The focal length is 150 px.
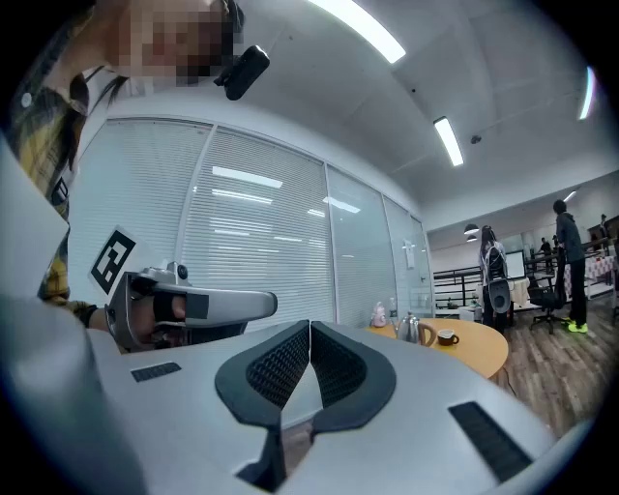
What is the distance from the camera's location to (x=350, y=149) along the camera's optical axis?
181.9cm

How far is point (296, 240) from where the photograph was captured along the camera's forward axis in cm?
108.3

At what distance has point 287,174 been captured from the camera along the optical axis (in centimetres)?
116.1

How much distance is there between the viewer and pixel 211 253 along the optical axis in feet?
2.516

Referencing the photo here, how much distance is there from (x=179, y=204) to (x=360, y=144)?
255.1 cm

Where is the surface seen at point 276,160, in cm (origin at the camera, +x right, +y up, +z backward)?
(-29.8, 75.8, -112.7)

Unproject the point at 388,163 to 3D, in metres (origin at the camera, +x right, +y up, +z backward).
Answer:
(1.595, 1.737, -2.560)

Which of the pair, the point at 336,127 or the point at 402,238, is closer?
the point at 336,127

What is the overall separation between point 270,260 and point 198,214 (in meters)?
0.546

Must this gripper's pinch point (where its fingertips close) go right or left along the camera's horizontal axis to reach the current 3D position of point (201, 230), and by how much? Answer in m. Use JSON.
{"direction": "left", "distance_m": 0.649}

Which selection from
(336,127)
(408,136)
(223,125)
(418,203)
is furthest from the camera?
(418,203)

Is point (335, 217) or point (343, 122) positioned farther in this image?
point (343, 122)

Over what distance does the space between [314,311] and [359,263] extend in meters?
0.654

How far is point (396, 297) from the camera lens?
169.0 cm

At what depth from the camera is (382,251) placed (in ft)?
5.508

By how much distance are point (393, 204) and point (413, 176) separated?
75.77 inches

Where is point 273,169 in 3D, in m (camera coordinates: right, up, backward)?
(-0.308, 0.644, -1.093)

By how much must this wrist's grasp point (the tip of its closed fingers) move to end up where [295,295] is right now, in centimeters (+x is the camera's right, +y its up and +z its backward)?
(-10.0, -27.9, -88.7)

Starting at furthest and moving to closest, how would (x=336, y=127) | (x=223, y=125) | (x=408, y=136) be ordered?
(x=408, y=136)
(x=336, y=127)
(x=223, y=125)

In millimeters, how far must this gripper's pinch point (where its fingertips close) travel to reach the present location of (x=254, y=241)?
895

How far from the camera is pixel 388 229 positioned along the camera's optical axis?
1875 millimetres

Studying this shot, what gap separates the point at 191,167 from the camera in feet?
2.523

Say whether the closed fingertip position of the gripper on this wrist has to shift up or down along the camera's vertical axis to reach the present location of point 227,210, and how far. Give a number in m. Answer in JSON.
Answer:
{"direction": "up", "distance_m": 0.300}

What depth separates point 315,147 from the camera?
1417mm

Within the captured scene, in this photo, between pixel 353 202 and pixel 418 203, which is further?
pixel 418 203

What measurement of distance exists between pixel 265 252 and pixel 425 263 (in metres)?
3.299

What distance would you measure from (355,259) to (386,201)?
1.299m
